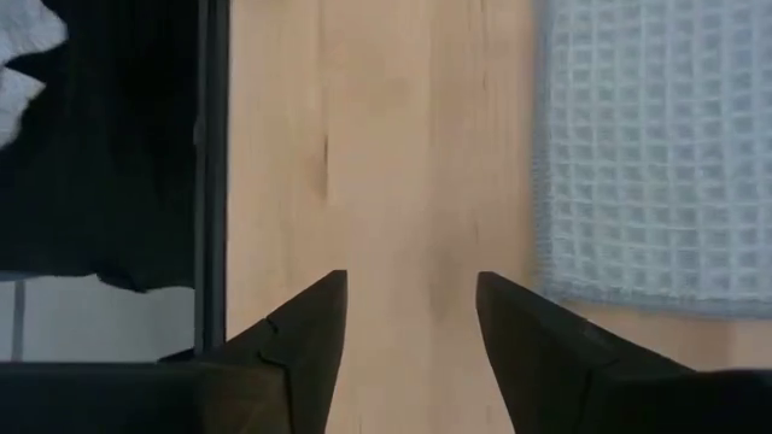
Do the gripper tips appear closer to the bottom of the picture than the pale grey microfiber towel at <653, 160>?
yes
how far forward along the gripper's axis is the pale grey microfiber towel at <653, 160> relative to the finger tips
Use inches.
approx. 1.3 inches
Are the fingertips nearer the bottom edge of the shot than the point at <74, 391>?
no
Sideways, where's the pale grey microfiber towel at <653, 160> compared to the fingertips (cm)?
7.9 centimetres right
